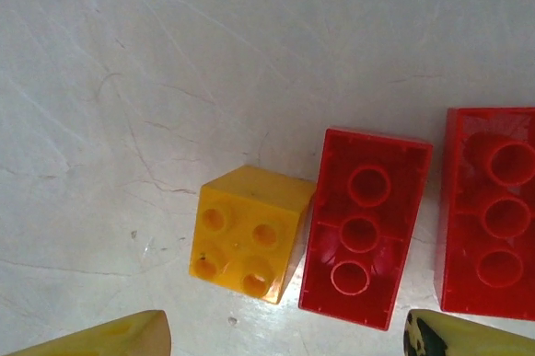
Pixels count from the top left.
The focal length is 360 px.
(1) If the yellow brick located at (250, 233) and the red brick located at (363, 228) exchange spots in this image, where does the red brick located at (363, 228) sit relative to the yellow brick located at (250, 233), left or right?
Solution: Left
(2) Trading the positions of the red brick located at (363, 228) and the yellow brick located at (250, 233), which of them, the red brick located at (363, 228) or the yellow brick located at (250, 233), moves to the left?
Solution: The red brick
